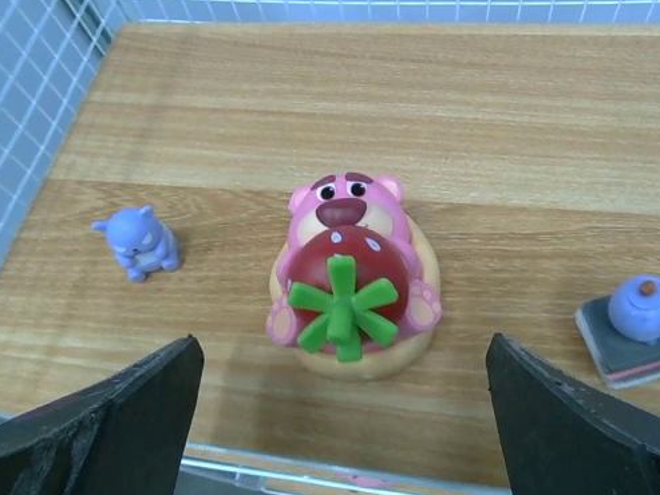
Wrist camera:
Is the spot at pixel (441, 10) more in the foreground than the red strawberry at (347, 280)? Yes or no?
no

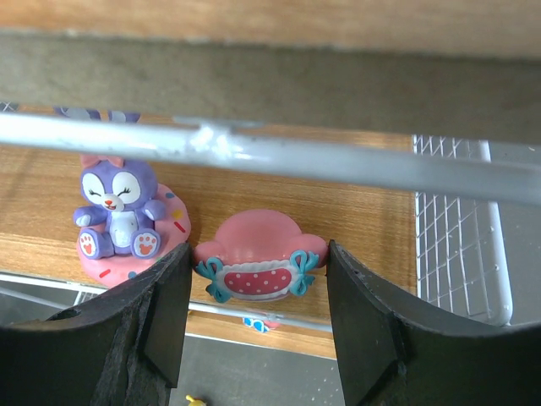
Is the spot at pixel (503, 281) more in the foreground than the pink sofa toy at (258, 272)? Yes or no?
yes

